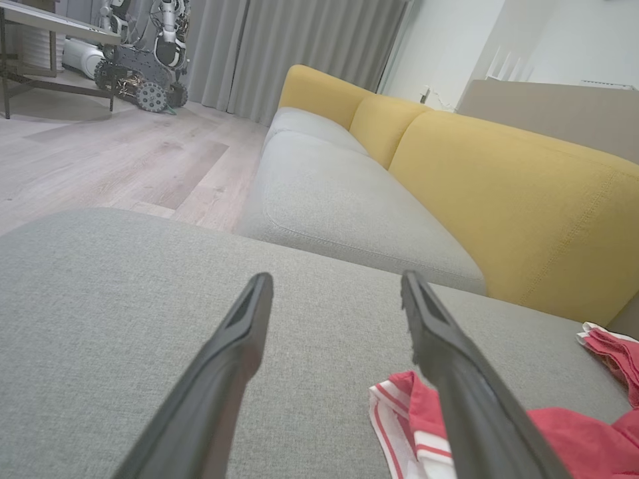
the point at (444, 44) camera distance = 216 centimetres.
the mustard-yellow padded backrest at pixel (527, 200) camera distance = 75 centimetres.
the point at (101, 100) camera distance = 225 centimetres.
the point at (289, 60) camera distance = 331 centimetres.
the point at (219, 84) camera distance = 334 centimetres.
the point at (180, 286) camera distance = 32 centimetres.
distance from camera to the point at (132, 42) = 283 centimetres.
